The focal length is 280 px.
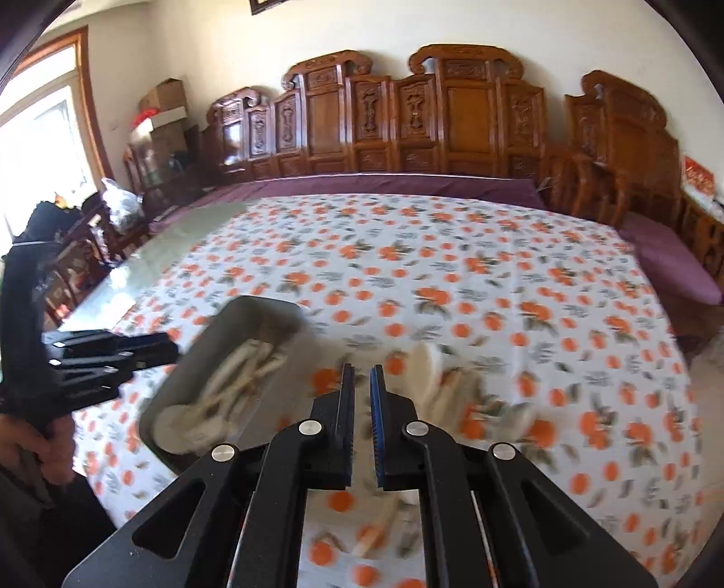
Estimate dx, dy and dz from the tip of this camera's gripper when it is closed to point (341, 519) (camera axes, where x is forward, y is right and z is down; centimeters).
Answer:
(4.3, -1.6, 13.2)

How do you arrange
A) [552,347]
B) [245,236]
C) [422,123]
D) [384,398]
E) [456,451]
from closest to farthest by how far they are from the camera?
[456,451], [384,398], [552,347], [245,236], [422,123]

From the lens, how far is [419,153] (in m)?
1.111

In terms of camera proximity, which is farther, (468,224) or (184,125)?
(184,125)

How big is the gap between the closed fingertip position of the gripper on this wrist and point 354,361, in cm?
16.4

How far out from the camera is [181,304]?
424 mm

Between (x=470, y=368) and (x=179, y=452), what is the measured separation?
304mm

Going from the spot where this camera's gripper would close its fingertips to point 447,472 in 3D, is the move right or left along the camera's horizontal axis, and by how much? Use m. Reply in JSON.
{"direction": "right", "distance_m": 0.021}

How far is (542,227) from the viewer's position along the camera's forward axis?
458 mm

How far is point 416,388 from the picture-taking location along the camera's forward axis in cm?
25.7

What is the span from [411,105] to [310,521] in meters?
1.393

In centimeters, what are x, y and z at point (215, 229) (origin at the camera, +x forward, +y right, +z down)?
(66.6, -39.4, -20.5)

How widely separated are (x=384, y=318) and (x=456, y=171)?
1046 millimetres

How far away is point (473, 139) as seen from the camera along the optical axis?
98.2 cm

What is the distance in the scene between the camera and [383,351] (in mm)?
297

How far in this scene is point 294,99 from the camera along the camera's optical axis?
1.184m

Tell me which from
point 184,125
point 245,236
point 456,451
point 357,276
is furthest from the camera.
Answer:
point 184,125

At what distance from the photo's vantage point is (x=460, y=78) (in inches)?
33.58

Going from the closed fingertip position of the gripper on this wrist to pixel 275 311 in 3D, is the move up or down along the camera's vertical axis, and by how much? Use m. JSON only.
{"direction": "up", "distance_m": 0.029}

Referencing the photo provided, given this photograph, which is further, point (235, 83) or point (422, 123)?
point (235, 83)

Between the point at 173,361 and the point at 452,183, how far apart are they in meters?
1.080

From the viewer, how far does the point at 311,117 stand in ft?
3.968

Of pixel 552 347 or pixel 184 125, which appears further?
pixel 184 125

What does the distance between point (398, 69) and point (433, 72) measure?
0.583 feet

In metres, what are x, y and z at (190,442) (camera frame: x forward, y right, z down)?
(0.215, -0.169, 0.136)

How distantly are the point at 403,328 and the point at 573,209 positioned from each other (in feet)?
2.120

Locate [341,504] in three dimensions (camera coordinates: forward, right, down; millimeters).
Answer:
(182, -15, 159)
